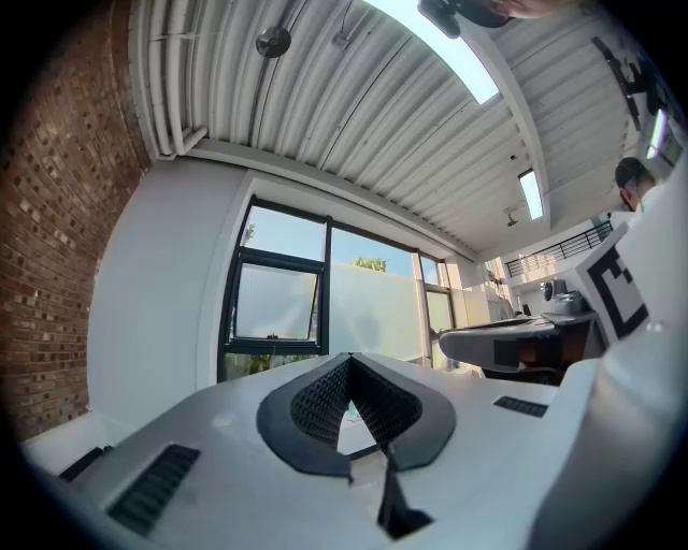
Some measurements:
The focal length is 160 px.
Depth comparison of the surface at (301, 271) and the surface at (471, 269): the farther is the surface at (471, 269).
The camera is separated from the surface at (452, 273) by 293 centimeters.
The depth at the surface at (355, 292) is 196 centimeters.
Looking at the surface at (438, 245) and the surface at (208, 192), the one further back is the surface at (438, 245).
The distance of the surface at (438, 245) from the surface at (483, 198) is about 109 centimeters.
